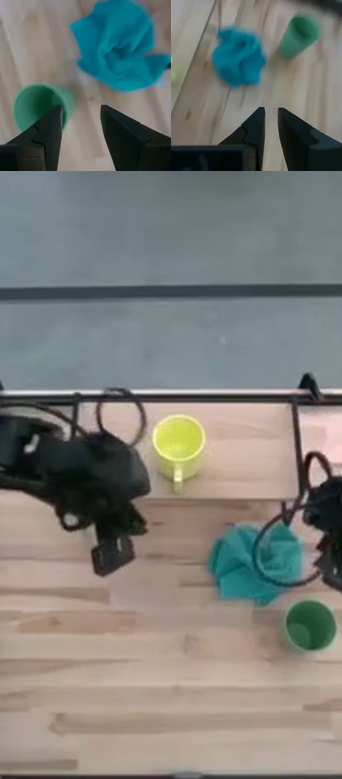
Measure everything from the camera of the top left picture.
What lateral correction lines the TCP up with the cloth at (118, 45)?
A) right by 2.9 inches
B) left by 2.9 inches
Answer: A) right by 2.9 inches
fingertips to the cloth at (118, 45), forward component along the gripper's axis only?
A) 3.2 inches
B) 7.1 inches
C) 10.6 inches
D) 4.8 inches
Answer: B) 7.1 inches
